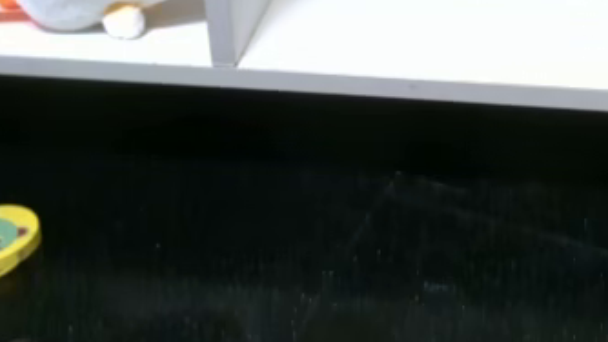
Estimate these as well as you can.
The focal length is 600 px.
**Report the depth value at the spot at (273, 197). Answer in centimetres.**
approximately 36.7 centimeters

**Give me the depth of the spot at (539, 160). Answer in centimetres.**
approximately 38.9 centimeters

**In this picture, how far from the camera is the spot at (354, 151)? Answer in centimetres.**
approximately 40.3 centimeters

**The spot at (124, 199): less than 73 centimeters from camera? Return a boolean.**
true

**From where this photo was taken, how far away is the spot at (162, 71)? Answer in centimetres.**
approximately 32.0 centimeters

